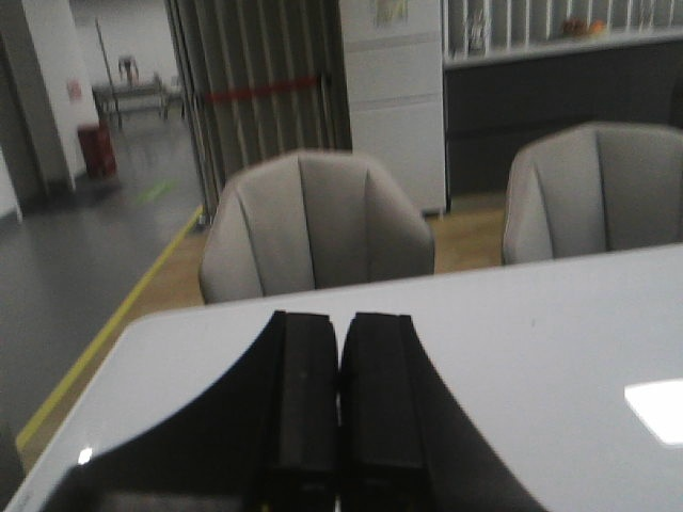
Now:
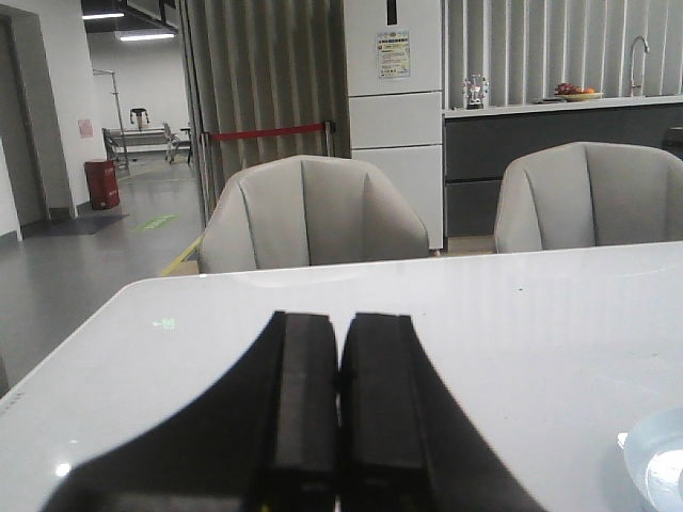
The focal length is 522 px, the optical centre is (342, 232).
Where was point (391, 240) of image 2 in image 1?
[395, 243]
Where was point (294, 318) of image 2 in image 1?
on the gripper
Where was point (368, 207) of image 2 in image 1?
[371, 209]
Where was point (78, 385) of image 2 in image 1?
hidden
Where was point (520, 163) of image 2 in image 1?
[527, 155]
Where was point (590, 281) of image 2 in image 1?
[605, 305]
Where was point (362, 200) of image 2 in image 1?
[364, 201]
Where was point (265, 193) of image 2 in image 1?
[263, 200]
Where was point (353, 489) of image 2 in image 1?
on the gripper
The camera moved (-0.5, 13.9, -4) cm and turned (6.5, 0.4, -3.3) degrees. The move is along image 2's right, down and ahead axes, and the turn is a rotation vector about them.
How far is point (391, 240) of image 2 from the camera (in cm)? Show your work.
Match in image 1: (395, 243)
Lens distortion: small
Corrected for the turn = (395, 243) rotated by (-6.5, -0.4, 3.3) degrees = (389, 306)
Disparity in y = 306 - 240 = 66 px
Pixels from centre = 306 - 232 = 74 px
Depth = (focal length · move down - pixels from centre · move ahead) / disparity = (522 · 13.9 - 74 · (-4)) / 66 = (7255.8 - (-296)) / 66 = 7551.8 / 66 = 114.4 cm
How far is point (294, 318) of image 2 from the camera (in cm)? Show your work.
Match in image 1: it moves with the camera, so can't triangulate
Estimated depth ≈ 11.3 cm
